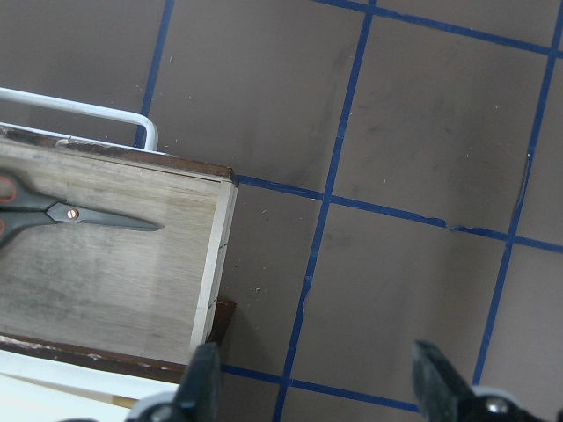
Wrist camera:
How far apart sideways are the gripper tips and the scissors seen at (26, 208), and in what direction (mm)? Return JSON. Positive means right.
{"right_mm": -251}

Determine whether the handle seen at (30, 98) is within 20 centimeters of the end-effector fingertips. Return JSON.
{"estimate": false}

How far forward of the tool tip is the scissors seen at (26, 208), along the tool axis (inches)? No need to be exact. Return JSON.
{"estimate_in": 9}

